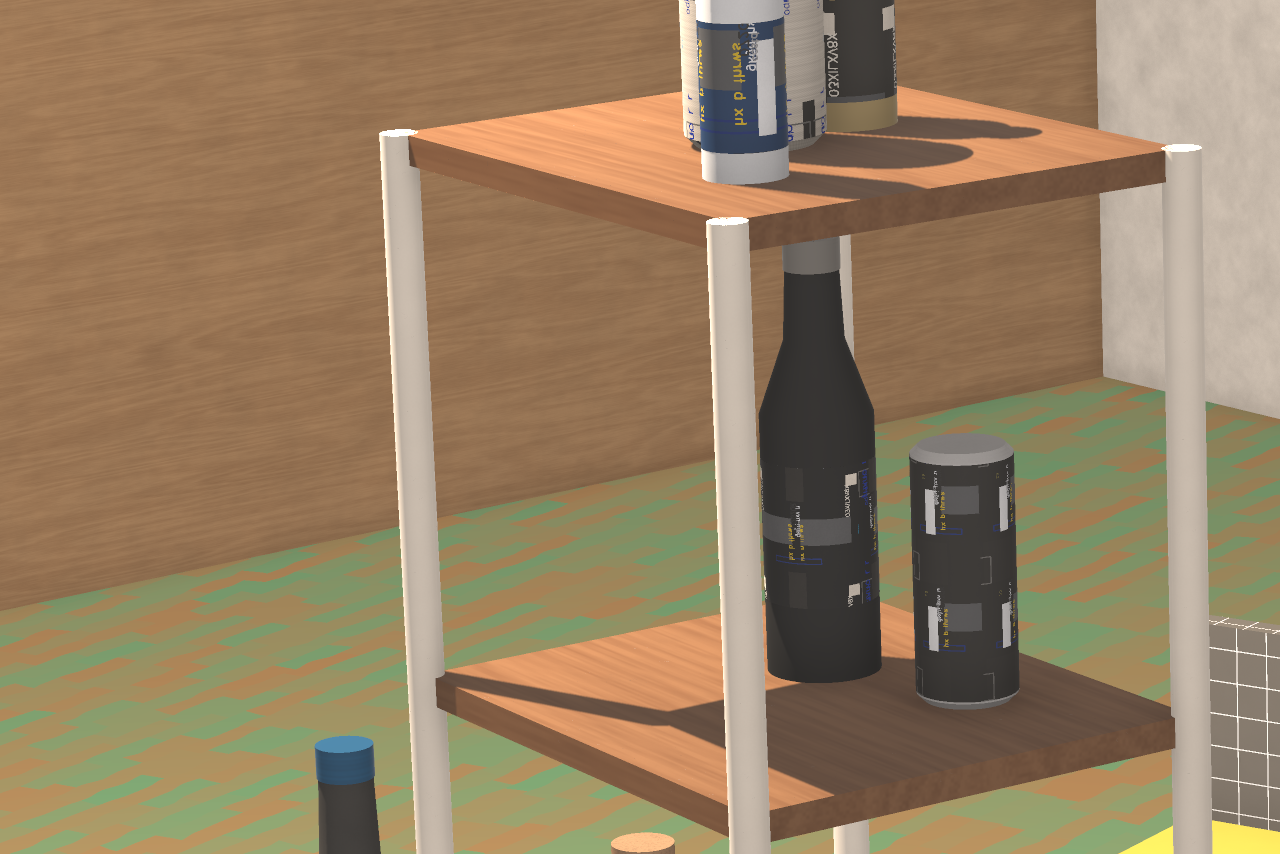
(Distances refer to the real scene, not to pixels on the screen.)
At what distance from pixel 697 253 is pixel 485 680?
4.341 metres

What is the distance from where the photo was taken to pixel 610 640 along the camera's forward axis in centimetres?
288.4

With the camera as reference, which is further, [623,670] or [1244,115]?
[1244,115]

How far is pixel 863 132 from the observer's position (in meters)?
2.715

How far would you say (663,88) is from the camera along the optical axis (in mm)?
7062

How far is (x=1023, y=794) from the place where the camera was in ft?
18.718

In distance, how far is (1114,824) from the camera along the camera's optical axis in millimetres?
5592

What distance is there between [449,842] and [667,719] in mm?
178

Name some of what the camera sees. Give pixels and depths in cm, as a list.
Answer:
- bottle (818, 486): 276.3 cm

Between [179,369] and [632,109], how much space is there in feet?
12.891

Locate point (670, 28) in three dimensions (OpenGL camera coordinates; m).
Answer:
(0.040, 0.524, -7.053)

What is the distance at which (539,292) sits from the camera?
699.9 centimetres

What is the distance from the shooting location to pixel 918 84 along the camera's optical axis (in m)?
7.315

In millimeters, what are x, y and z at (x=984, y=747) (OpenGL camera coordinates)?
(171, -159, -2666)

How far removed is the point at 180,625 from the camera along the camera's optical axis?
6.500 meters

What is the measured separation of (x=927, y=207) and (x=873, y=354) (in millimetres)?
4786

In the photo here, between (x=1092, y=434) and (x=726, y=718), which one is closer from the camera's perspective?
(x=726, y=718)

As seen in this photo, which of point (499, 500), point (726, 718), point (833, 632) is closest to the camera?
point (726, 718)
